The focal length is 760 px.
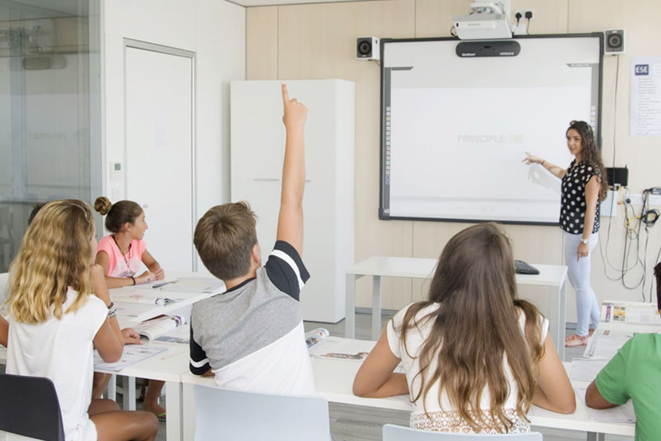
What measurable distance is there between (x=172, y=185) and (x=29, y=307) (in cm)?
358

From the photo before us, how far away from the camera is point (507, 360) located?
6.07 ft

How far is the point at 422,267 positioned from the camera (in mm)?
4598

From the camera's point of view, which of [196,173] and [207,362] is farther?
[196,173]

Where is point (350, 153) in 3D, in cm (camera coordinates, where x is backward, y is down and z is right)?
(-634, -56, 17)

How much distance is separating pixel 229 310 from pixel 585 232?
3.61 metres

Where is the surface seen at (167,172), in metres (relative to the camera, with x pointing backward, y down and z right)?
(-5.62, -0.35, -1.21)

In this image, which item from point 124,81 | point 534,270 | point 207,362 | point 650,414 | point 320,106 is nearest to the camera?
point 650,414

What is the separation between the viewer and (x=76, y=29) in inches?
185

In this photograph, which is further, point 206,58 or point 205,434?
point 206,58

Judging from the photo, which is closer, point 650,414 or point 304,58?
point 650,414

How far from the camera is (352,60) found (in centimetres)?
637

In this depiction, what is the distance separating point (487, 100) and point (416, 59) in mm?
667

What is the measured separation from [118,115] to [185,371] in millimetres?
3066

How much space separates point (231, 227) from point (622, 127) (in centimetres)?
448

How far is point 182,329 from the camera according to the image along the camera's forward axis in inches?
117

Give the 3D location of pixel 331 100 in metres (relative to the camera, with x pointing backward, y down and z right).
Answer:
(-5.99, -0.95, 0.01)

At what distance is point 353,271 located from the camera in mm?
4531

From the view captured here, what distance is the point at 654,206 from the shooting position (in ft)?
18.6

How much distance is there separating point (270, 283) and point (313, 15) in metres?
4.81

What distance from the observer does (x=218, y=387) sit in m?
1.98

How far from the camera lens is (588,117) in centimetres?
576

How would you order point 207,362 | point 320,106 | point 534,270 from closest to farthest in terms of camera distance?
1. point 207,362
2. point 534,270
3. point 320,106
